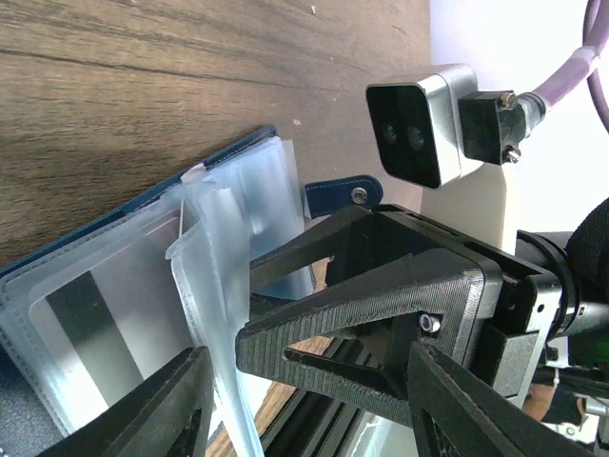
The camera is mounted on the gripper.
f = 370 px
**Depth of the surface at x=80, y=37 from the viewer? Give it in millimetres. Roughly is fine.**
107 millimeters

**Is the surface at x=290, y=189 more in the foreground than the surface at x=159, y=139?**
No

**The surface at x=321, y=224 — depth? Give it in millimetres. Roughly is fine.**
174 millimeters

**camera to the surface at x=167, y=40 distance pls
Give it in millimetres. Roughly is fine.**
134 millimeters

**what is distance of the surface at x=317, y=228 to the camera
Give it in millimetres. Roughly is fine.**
171 millimeters

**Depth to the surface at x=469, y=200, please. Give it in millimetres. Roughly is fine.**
153 millimeters

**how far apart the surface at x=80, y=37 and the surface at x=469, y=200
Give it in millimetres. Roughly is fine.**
147 millimeters

